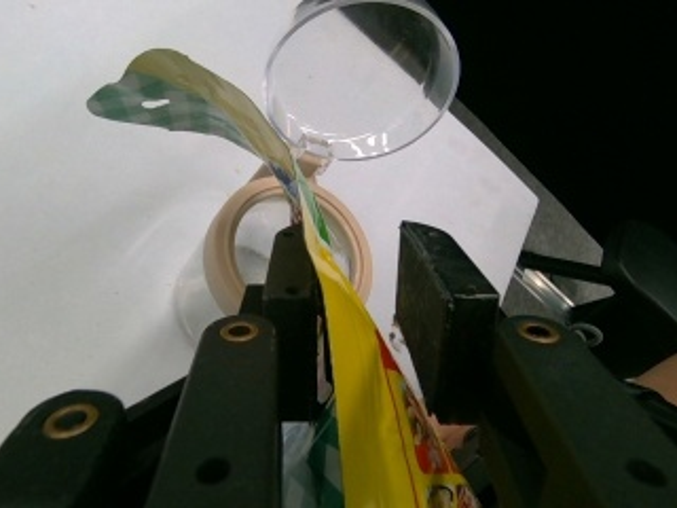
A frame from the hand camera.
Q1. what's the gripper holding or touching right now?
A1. it has a shiny yellow and green packet between its jaws.

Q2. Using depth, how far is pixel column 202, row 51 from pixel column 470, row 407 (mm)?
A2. The distance is about 334 millimetres.

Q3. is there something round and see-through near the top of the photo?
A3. yes, there's a clear round plastic piece up there.

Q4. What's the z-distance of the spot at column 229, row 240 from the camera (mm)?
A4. That's 197 millimetres.

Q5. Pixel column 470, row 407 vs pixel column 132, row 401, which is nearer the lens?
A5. Pixel column 470, row 407 is nearer the lens.

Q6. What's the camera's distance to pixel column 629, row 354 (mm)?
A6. Roughly 436 millimetres.

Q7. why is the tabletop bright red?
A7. it's white, not red

